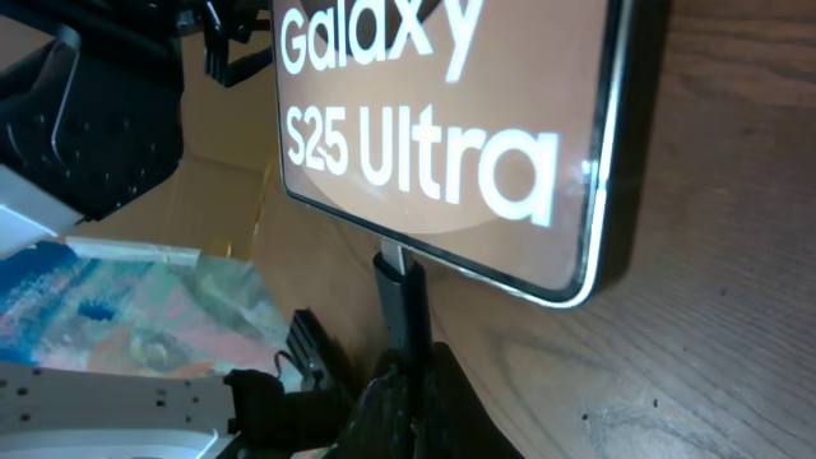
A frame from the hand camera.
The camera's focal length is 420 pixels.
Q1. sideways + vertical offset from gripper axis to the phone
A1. right: 1 cm, up: 6 cm

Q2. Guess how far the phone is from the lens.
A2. 5 cm

